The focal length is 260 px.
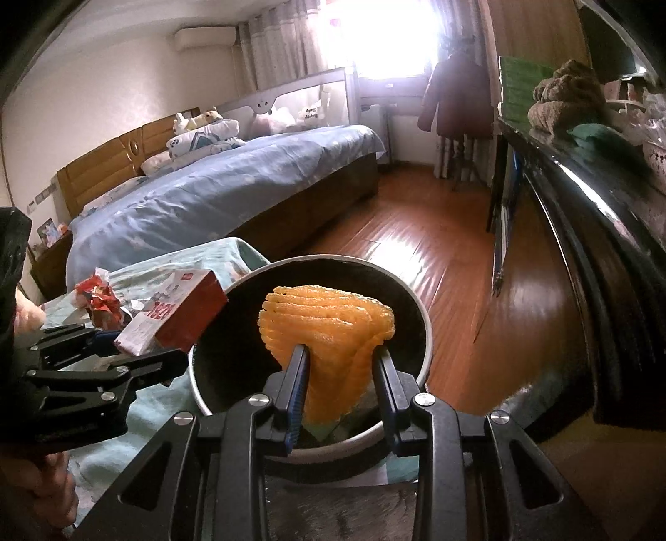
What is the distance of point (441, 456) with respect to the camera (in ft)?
0.168

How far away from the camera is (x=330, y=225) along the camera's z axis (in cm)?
144.2

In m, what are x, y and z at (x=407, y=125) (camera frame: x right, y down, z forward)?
(0.650, -1.498, 1.987)

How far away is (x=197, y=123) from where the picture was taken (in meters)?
1.406

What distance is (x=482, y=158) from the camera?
1693 mm

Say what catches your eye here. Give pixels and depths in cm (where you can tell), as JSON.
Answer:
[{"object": "blue bed", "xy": [228, 191], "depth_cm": 75.2}, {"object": "carton", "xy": [175, 311], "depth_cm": 13.7}, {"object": "bin", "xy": [422, 328], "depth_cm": 18.8}, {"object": "orange foam net", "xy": [329, 333]}]

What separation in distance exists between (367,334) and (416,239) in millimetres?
1228

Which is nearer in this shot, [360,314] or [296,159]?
[360,314]

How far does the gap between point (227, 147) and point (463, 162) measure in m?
1.863

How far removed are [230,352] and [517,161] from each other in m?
0.846

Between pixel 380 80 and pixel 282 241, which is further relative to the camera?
pixel 380 80

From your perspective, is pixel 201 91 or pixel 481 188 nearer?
pixel 481 188

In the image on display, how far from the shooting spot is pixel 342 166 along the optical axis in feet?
4.147

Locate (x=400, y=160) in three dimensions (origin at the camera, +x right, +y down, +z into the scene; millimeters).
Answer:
(616, -1232, 2256)

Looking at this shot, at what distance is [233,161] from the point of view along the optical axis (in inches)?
31.92

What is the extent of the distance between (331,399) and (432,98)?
196.1 centimetres

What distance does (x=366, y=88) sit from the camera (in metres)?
1.883

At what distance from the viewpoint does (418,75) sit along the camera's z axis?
1608 millimetres
